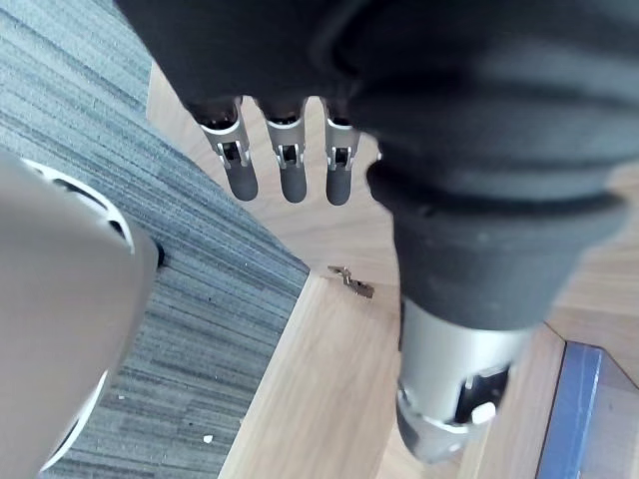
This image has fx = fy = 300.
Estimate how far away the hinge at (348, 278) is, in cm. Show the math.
Physical size ~ 10.1 cm
Opposite edges: (330, 266), (373, 296)
Size in the image = sqrt((373 - 330)**2 + (296 - 266)**2) = 52 px
Depth = focal length * physical size / size in the image = 300 * 10.1 / 52 = 58.3 cm
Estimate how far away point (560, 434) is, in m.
0.350
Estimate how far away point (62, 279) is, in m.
0.179
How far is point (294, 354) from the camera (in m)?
0.630
